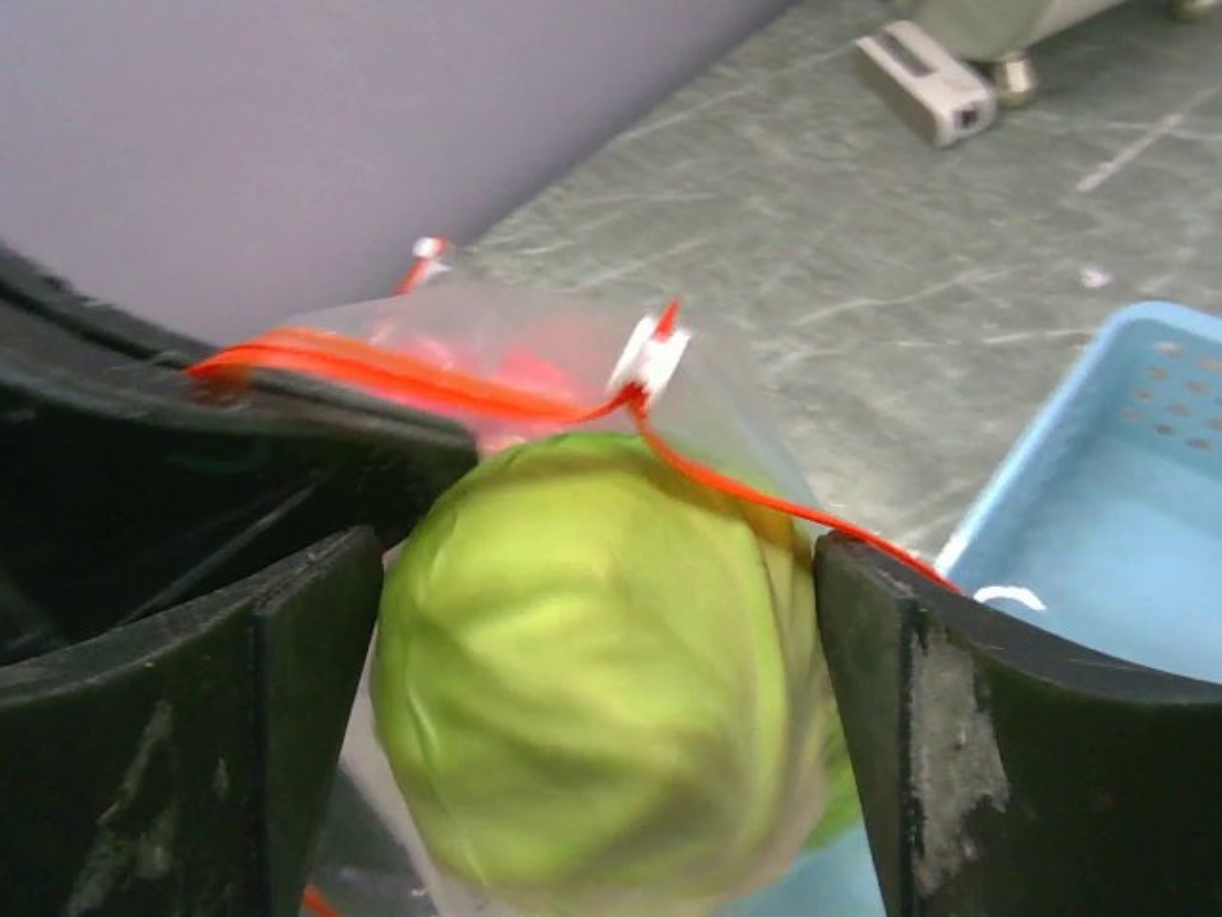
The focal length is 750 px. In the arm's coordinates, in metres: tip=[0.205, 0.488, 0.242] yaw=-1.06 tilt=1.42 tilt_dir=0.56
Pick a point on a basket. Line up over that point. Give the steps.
Basket: pixel (1089, 539)
Spot straight below the gripper: (609, 537)
Gap right in the picture ≈ 0.155 m
Gap up in the picture ≈ 0.077 m
Picture right, in the arm's axes = (cos(yaw), sin(yaw)) = (cos(-1.06), sin(-1.06)) = (0.489, -0.872)
Picture up, in the arm's axes = (-sin(yaw), cos(yaw)) = (0.872, 0.489)
Move = gap right × picture right + gap up × picture up = 0.155 × (0.489, -0.872) + 0.077 × (0.872, 0.489) = (0.143, -0.098) m
Target = tip + move = (0.205, 0.488) + (0.143, -0.098) = (0.348, 0.390) m
Distance to move = √(0.143² + (-0.098)²) = 0.173 m
Lined up to begin with (within 0.02 m)? 0.173 ≥ 0.02, so no
